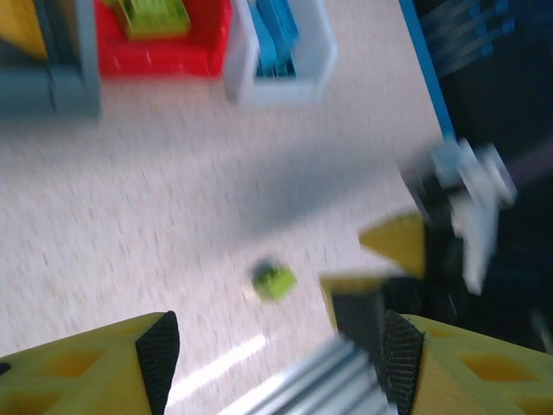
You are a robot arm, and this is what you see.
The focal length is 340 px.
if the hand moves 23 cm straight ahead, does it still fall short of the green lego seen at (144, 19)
yes
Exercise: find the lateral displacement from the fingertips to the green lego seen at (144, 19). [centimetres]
13 cm left
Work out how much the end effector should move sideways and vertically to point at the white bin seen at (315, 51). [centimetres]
4 cm right, 6 cm up
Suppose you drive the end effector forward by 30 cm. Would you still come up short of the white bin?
yes
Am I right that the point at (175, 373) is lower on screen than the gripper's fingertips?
yes
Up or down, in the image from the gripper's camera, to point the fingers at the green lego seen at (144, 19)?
up
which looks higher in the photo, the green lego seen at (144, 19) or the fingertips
the green lego seen at (144, 19)
